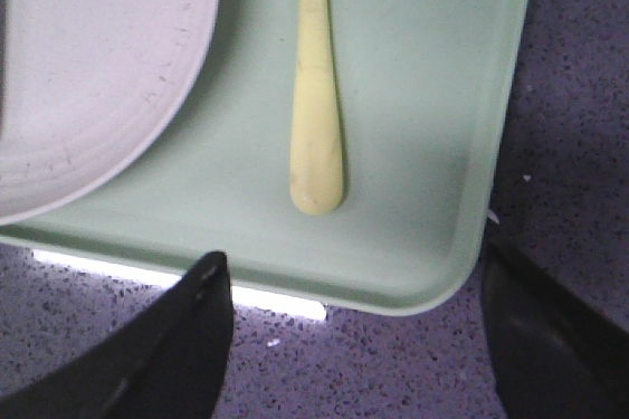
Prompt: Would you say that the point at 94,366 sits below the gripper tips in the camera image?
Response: Yes.

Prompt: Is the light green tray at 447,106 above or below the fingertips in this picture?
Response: In the picture, the light green tray at 447,106 is above the fingertips.

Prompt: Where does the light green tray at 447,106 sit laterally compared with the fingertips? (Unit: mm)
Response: I'd say 36 mm to the right.

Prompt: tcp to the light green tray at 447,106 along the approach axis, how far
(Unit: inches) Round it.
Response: Roughly 5 in ahead of the tips.

